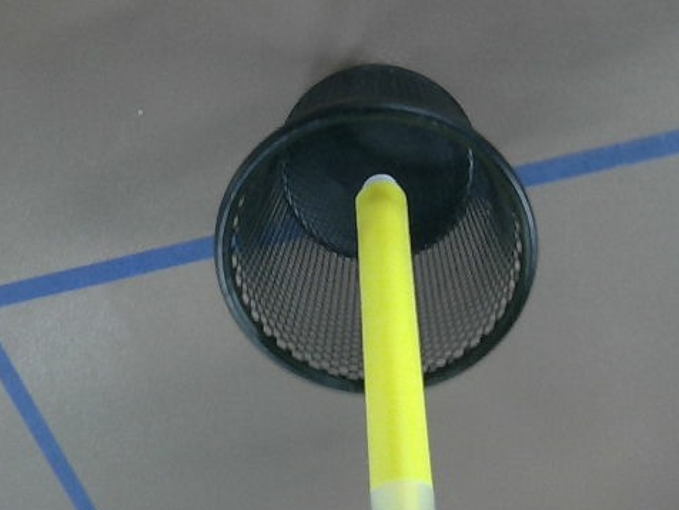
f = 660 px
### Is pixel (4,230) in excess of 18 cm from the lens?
yes

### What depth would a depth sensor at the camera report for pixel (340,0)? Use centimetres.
25.7 cm

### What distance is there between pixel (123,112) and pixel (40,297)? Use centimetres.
10.0 cm

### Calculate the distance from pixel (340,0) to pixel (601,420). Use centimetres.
23.9 cm

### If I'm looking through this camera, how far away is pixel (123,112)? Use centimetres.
27.7 cm

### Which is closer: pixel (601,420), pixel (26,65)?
pixel (26,65)

